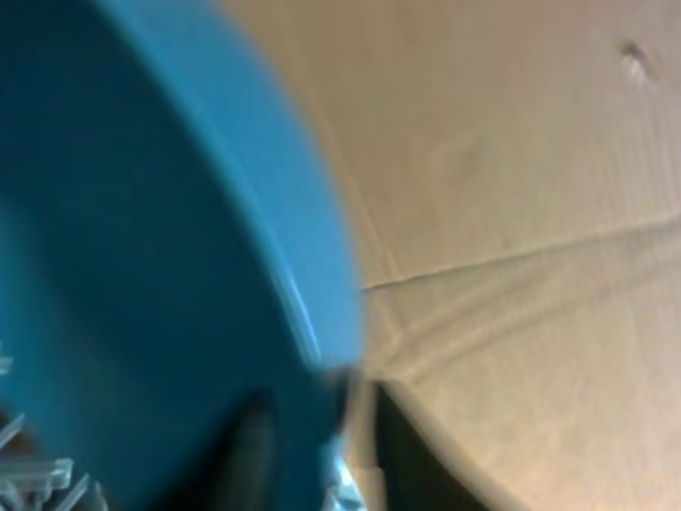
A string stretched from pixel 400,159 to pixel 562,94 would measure 0.11 metres.
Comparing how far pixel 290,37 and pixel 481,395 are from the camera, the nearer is pixel 290,37.
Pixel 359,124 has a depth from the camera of 0.35 metres.
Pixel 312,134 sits 0.36 metres from the camera.
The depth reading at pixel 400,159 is 0.35 metres.
